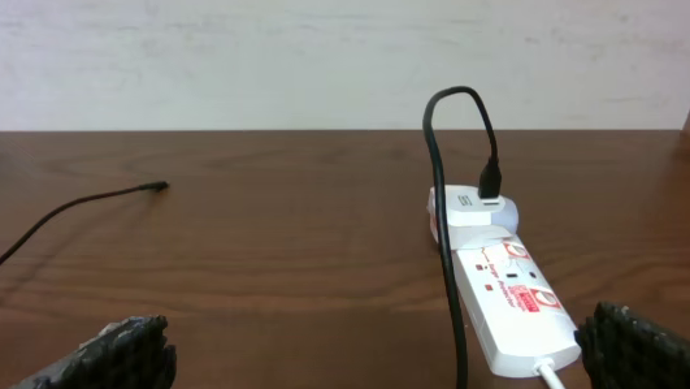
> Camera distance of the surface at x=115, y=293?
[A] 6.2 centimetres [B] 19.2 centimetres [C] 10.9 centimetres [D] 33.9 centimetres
D
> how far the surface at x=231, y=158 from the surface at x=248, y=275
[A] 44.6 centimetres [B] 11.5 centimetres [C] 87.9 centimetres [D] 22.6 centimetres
D
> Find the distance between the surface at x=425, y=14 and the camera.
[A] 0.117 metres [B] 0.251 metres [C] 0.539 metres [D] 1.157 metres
C
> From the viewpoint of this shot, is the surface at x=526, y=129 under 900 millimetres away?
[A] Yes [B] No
A
